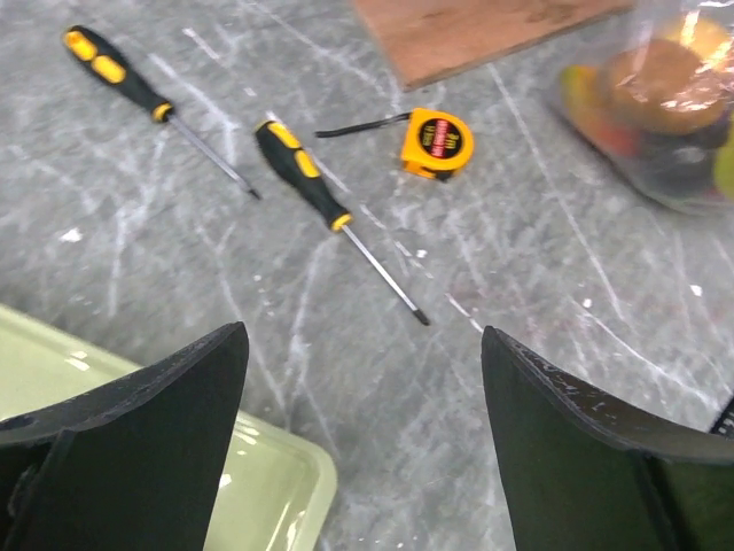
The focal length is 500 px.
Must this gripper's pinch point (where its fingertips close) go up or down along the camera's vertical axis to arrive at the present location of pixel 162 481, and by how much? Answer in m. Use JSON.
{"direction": "down", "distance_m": 0.020}

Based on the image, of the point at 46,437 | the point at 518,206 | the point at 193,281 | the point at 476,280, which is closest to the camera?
the point at 46,437

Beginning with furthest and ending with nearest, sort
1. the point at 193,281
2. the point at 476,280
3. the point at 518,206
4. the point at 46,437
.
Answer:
the point at 518,206 > the point at 476,280 > the point at 193,281 > the point at 46,437

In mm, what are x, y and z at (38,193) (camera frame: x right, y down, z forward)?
(-242, -60, 370)

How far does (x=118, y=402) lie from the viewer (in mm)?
88

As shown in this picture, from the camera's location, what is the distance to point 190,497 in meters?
0.11

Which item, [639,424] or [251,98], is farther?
[251,98]

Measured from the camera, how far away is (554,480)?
0.09 m

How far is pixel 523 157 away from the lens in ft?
1.43

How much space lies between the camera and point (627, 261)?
41.6 cm

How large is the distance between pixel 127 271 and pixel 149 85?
0.499 feet

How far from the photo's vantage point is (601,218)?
426 millimetres

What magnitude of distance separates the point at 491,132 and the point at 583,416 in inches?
15.70

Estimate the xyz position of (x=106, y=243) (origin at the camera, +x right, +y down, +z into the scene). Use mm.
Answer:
(-189, -23, 364)

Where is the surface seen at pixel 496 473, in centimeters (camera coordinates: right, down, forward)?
(9.1, 13.9, 34.4)

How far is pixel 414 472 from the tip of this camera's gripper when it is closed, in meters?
0.22

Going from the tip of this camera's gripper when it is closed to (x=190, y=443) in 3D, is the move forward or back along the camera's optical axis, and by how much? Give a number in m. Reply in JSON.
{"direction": "back", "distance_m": 0.042}

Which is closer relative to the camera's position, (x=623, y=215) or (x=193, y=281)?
(x=193, y=281)

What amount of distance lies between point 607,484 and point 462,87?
1.446 feet

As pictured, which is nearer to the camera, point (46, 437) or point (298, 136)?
point (46, 437)

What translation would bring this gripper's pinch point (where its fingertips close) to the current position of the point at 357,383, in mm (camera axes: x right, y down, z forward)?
(-6, 59, 204)

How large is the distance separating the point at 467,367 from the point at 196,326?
198 mm

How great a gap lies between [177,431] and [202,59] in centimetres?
40.6

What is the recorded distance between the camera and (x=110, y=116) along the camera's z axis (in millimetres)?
399

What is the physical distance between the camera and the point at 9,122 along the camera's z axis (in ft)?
1.27

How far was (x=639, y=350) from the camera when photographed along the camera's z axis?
1.275ft

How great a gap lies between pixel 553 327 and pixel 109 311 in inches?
12.96
